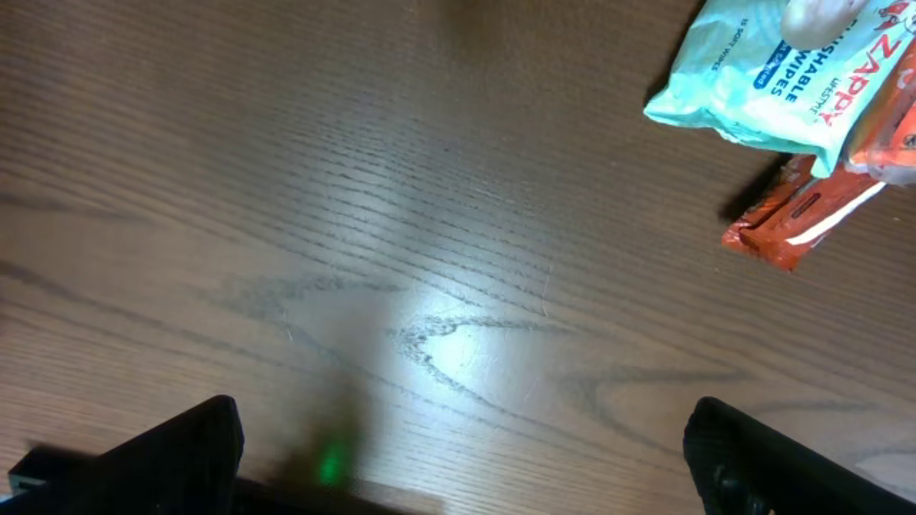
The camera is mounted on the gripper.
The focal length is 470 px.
Moving the orange packet at (783,226) which way, right or left, would make it less off-centre in the picture?
Answer: Left
If you stood opposite the camera facing the lens, which side is the pale green packet at (777,95) on, left or right?
Answer: Left
